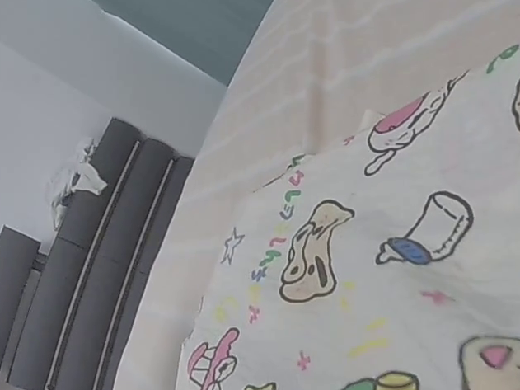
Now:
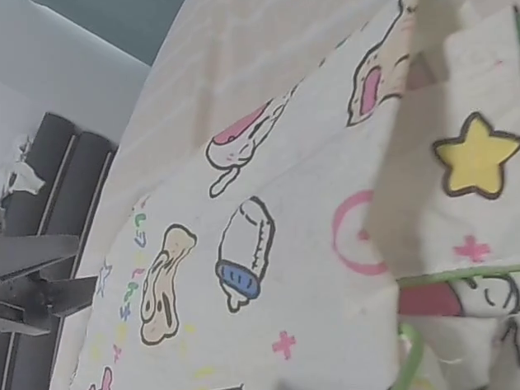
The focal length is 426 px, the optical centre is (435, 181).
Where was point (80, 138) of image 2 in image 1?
[144, 144]
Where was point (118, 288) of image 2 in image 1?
[252, 255]
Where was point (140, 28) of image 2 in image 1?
[209, 41]
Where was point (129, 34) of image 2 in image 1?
[198, 47]
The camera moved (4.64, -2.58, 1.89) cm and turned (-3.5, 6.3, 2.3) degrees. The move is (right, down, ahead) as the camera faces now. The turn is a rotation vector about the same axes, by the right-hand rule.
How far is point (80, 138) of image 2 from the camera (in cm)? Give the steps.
In image 1: (144, 144)
Lens distortion: too large to triangulate
Depth ≈ 153.1 cm
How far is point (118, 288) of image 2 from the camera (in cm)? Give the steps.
In image 1: (252, 255)
Lens distortion: too large to triangulate
Depth ≈ 17.7 cm
